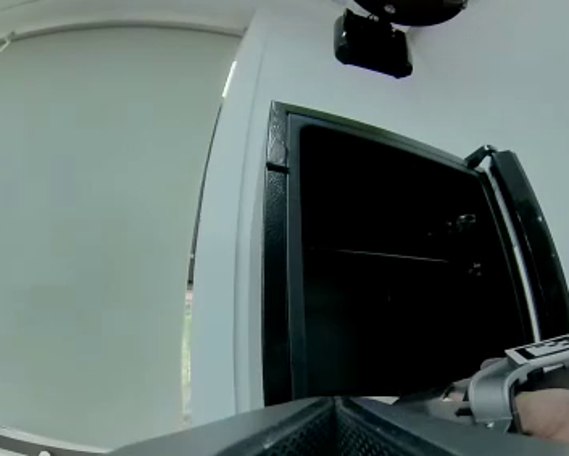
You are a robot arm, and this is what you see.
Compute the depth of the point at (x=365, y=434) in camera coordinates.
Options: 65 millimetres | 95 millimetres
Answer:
65 millimetres
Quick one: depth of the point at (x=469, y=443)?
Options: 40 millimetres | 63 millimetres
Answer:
40 millimetres
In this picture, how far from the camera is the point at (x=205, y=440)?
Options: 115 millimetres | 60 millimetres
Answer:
60 millimetres
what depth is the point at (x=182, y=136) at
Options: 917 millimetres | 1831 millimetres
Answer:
917 millimetres
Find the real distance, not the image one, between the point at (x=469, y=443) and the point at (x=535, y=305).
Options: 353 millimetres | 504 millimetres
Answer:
353 millimetres
